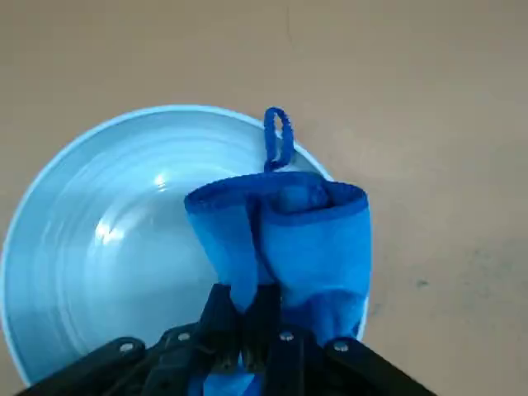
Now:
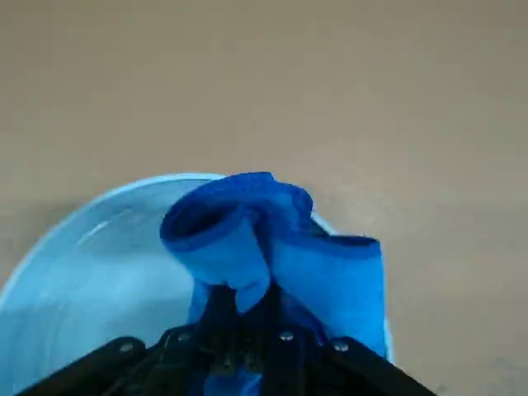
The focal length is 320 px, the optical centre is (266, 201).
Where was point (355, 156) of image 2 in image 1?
[316, 74]
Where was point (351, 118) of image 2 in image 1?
[307, 37]
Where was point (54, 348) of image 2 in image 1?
[64, 283]
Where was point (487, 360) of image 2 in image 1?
[460, 252]
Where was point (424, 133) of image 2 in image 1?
[382, 41]
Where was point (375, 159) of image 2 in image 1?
[335, 75]
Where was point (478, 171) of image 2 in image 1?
[440, 72]
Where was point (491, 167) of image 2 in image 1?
[453, 66]
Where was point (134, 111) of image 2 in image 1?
[98, 61]
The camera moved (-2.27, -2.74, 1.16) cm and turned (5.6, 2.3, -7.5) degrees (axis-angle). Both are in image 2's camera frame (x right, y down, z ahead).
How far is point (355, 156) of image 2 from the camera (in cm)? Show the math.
Same point in image 1: (316, 74)
Lens distortion: small
Corrected for the turn = (316, 74) rotated by (-5.6, -2.3, 7.5) degrees = (315, 116)
Parallax in x = 315 − 355 = -40 px
Pixels from centre = 315 − 266 = 49 px
Depth = (focal length × move right − pixels from centre × move ahead) / parallax = (320 × (-2.27) − 49 × 1.16) / (-40) = (-726.4 − 56.84) / (-40) = -783.24 / (-40) = 19.6 cm
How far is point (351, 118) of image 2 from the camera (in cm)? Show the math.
Same point in image 1: (307, 37)
Lens distortion: small
Corrected for the turn = (307, 37) rotated by (-5.6, -2.3, 7.5) degrees = (311, 81)
Parallax in x = 311 − 351 = -40 px
Pixels from centre = 311 − 266 = 45 px
Depth = (focal length × move right − pixels from centre × move ahead) / parallax = (320 × (-2.27) − 45 × 1.16) / (-40) = (-726.4 − 52.2) / (-40) = -778.6 / (-40) = 19.5 cm
